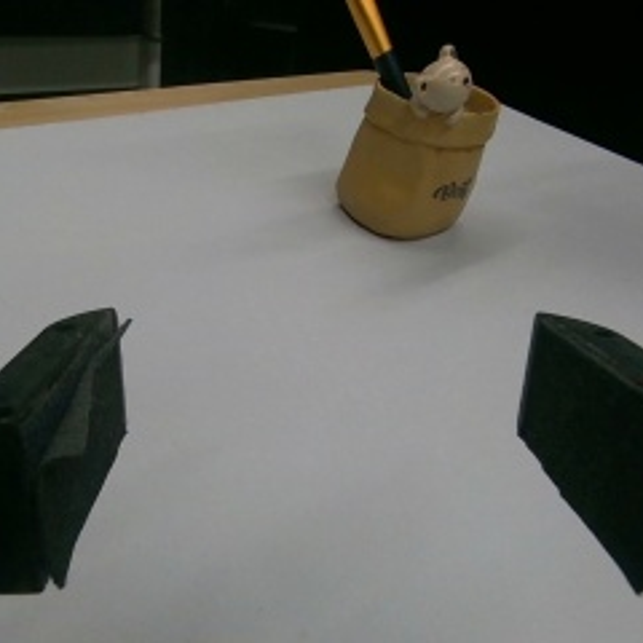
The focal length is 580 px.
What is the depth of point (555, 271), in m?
0.35
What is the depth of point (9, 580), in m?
0.07
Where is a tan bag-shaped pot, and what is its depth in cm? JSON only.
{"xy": [405, 180], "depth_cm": 33.0}
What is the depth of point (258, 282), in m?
0.30
